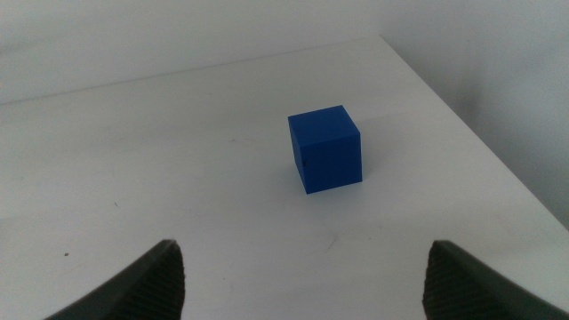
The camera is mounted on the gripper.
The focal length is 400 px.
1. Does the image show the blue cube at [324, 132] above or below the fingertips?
above
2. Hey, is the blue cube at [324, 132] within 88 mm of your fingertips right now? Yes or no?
no
